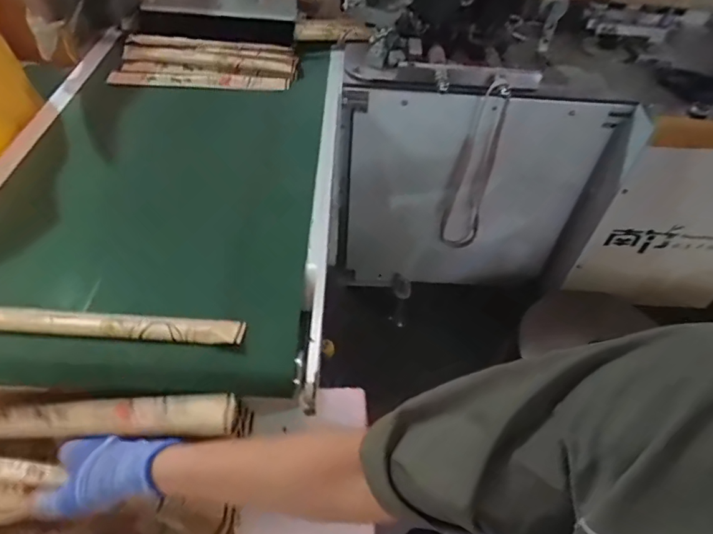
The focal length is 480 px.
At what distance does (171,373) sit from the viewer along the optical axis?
0.448 metres

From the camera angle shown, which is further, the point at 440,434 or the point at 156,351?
the point at 156,351

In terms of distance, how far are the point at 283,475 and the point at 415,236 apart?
758mm

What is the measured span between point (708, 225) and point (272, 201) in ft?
2.954

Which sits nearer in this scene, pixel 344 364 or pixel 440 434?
pixel 440 434

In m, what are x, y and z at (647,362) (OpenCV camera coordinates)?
(0.133, 0.044, 0.220)

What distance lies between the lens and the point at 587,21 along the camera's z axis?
96.6 centimetres

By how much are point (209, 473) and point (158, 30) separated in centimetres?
78.9

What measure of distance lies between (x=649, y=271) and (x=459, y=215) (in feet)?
1.449

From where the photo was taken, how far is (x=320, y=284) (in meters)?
0.507

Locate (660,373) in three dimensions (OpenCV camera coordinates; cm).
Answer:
(13.4, 4.7, 21.2)

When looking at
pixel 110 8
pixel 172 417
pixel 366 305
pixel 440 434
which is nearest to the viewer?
pixel 440 434

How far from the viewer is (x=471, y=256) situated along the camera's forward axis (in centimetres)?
108.0

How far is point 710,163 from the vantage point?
924 millimetres

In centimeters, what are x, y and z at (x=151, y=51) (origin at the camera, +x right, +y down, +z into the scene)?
(-34.7, -36.6, 81.5)

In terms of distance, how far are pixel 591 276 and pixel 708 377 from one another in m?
0.941

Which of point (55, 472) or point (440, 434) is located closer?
point (440, 434)

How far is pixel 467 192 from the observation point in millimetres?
981

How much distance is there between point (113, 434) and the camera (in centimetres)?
43.6

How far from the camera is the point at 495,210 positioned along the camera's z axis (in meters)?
1.016

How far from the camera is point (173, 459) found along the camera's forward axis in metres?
0.400

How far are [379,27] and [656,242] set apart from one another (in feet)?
2.320

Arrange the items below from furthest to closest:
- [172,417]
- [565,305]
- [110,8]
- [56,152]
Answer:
[565,305]
[110,8]
[56,152]
[172,417]
